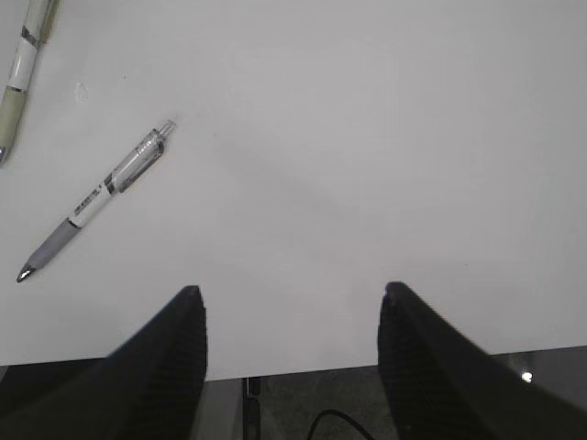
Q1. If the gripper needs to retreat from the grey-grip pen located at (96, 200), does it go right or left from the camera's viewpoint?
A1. Right.

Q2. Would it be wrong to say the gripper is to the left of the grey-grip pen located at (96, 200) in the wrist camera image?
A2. Yes.

